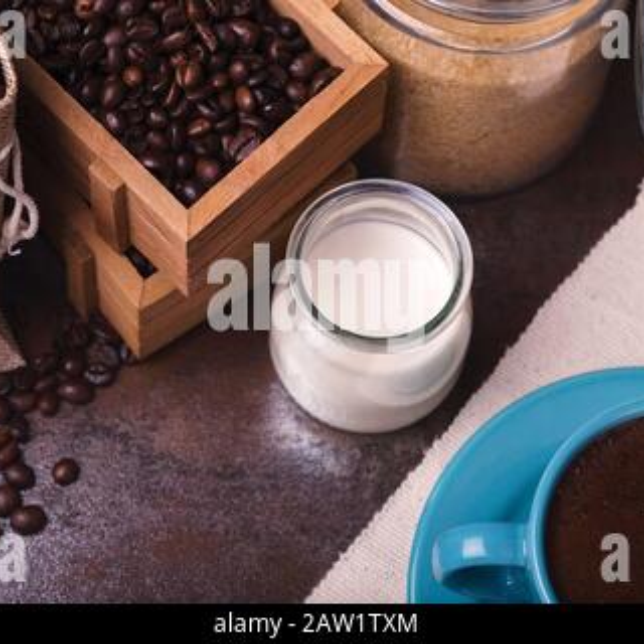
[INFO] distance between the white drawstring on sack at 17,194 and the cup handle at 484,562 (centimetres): 21.5
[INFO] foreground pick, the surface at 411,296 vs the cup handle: cup handle
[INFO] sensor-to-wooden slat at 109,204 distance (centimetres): 83.9
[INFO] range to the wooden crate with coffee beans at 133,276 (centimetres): 86.1
